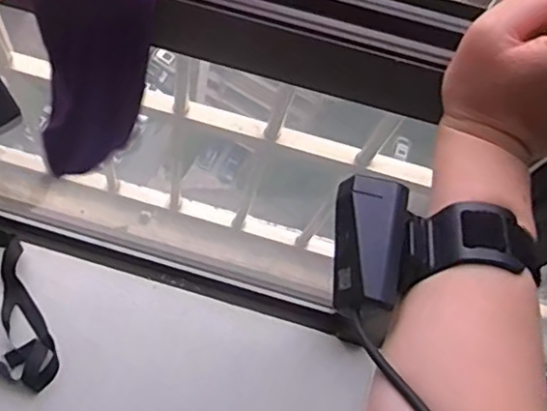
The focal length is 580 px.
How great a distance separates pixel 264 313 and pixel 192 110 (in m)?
0.381

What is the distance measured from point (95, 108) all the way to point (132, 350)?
22.00 inches

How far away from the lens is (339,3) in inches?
14.87

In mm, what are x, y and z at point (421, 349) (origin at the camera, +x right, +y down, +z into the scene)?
(65, 65, 275)

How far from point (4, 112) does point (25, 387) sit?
70.5 centimetres

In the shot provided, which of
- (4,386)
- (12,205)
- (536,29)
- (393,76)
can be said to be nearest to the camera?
(536,29)

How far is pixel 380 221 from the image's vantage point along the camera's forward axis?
306 millimetres

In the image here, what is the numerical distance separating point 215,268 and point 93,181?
0.860 ft

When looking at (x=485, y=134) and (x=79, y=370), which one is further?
(x=79, y=370)

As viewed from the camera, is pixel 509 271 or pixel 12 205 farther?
pixel 12 205

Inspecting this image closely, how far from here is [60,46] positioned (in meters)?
0.370

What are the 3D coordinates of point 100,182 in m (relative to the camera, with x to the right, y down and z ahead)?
(-0.306, -0.041, 0.993)

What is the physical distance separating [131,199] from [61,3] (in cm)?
69.4

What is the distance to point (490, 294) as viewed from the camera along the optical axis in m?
0.288

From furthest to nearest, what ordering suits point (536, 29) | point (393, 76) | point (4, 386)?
point (4, 386)
point (393, 76)
point (536, 29)

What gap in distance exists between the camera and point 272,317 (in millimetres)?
937

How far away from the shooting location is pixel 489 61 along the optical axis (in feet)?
1.032

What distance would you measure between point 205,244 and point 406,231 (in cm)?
73.8

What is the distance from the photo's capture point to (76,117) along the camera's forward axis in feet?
1.403

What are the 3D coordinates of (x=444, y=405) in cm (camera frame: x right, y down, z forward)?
(6.8, 8.2, 25.4)

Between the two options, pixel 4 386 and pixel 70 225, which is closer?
pixel 4 386

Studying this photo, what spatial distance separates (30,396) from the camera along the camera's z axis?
84.9 cm

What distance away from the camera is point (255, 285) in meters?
0.962
